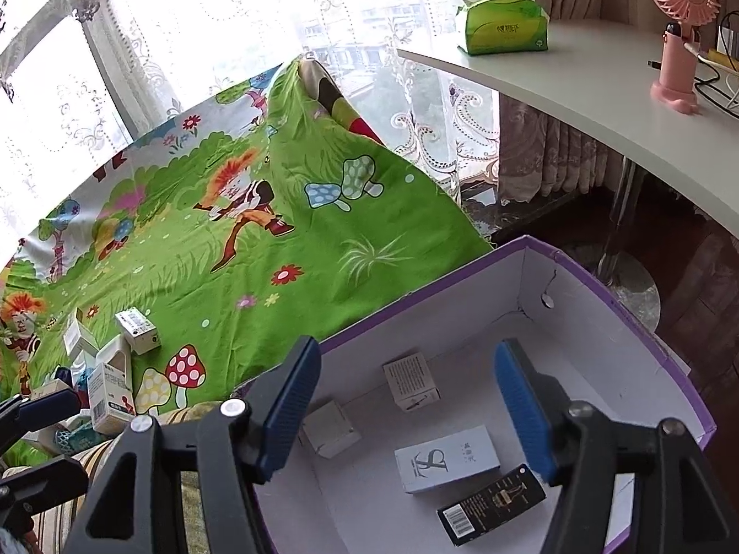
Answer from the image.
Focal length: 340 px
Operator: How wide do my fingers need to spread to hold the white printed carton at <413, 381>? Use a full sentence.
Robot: The white printed carton at <413, 381> is approximately 4cm in width.
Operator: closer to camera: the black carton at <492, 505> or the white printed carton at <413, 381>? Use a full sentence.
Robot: From the camera's viewpoint, the closer of the black carton at <492, 505> and the white printed carton at <413, 381> is the black carton.
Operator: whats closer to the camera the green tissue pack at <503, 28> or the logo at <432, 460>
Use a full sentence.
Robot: Out of the green tissue pack at <503, 28> and the logo at <432, 460>, closest to the camera is the logo.
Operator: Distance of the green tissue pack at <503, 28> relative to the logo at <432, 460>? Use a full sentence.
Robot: Measured point to point, the logo at <432, 460> and the green tissue pack at <503, 28> are 54cm apart.
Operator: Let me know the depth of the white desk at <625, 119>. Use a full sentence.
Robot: The white desk at <625, 119> is at a depth of 25cm.
